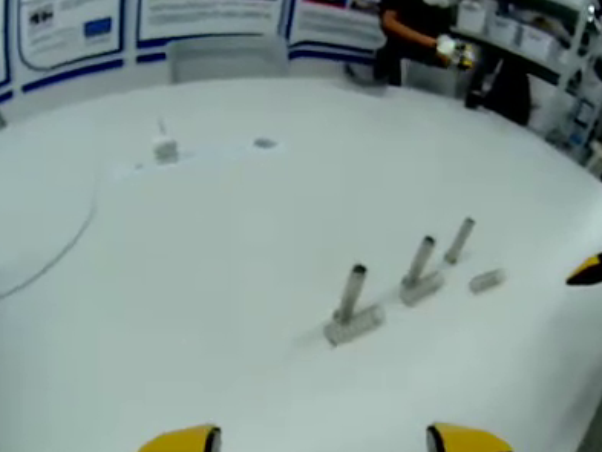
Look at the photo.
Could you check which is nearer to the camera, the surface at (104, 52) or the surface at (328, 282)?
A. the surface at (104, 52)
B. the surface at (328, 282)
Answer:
B.
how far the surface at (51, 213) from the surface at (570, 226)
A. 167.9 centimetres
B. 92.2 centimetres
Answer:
B.
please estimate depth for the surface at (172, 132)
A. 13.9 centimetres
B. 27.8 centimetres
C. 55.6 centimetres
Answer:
C.
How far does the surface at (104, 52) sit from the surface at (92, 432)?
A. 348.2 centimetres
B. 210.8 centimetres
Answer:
B.
